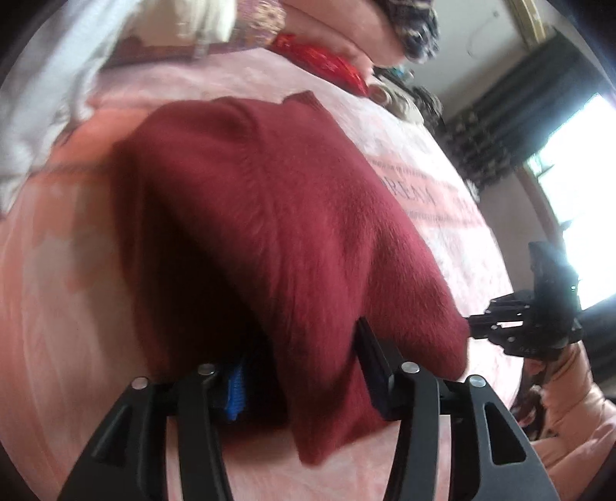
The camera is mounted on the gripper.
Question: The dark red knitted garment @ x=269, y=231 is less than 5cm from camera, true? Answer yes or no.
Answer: no

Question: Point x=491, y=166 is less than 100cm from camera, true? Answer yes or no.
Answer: no

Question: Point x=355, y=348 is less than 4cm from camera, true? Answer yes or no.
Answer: no

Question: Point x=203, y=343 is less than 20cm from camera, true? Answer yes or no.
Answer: yes

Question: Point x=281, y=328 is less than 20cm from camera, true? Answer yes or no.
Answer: yes

